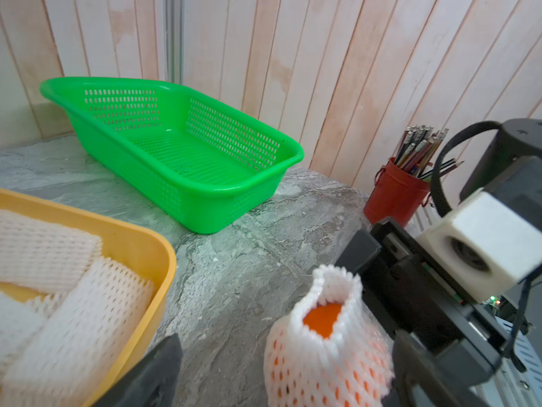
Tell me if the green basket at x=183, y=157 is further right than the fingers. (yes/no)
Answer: No
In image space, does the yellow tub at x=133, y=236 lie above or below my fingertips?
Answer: In the picture, the yellow tub at x=133, y=236 is above the fingertips.
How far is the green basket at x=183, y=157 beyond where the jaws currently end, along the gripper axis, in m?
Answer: Roughly 0.391 metres.
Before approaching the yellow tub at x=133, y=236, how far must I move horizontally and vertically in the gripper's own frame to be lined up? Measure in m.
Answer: Move 0.145 metres left and 0.031 metres down.
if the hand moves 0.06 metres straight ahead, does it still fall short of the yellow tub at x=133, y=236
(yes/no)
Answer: Yes
